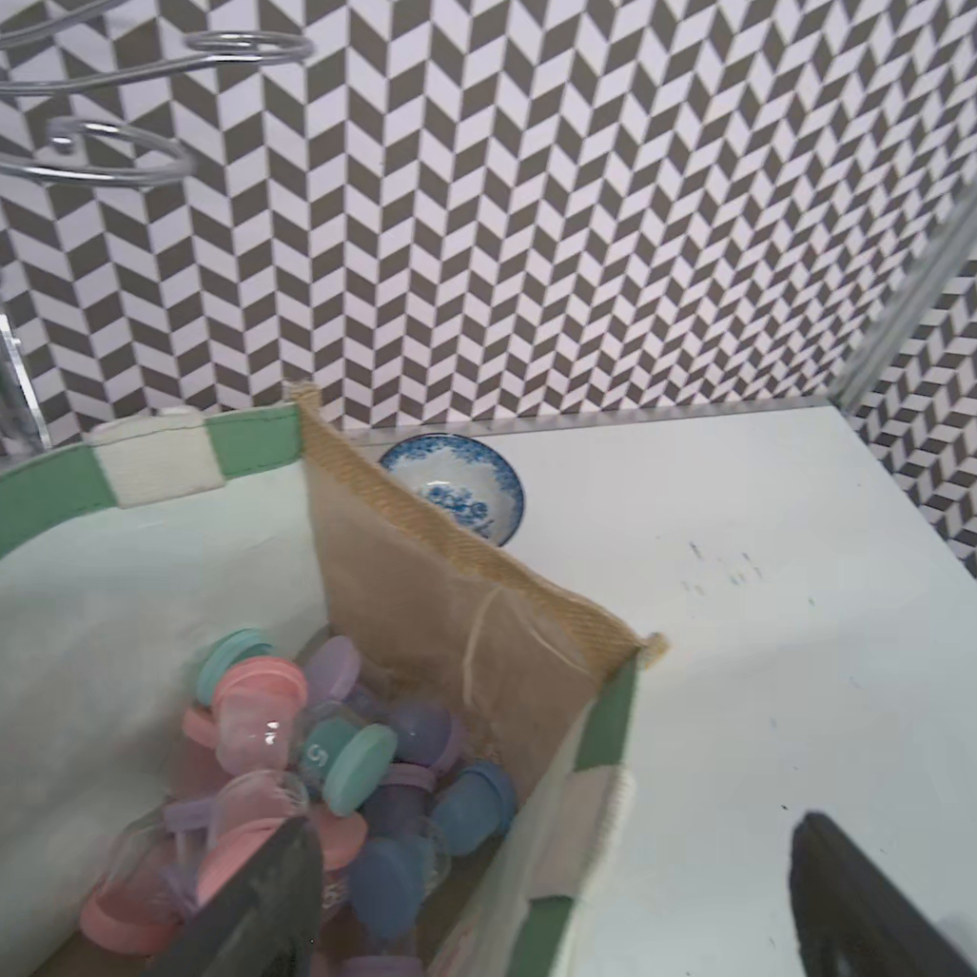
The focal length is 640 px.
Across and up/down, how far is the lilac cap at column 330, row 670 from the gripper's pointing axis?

0.102 m to the left, 0.170 m down

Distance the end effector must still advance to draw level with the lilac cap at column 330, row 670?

0.204 m

